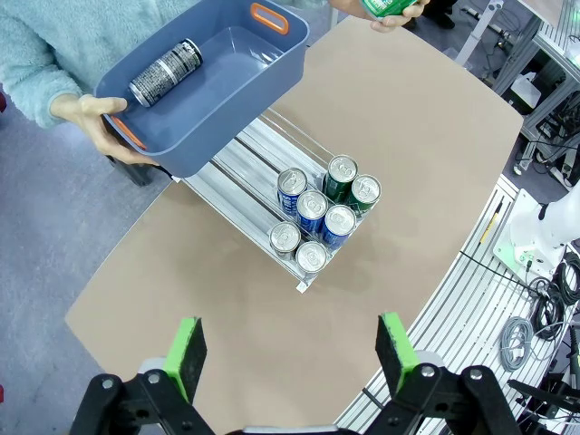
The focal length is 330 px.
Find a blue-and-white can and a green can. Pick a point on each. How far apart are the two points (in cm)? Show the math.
Blue-and-white can: pixel (313, 203), depth ≈ 53.3 cm
Green can: pixel (343, 168), depth ≈ 55.0 cm
Gap in the image plane ≈ 8.1 cm
Depth gap = 55.0 - 53.3 = 1.7 cm
Total distance = √(gap in the image plane² + depth gap²) = √(8.1² + 1.7²) = 8.3 cm
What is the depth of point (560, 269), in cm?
74.9
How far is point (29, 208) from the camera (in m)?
1.59
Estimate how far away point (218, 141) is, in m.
0.42
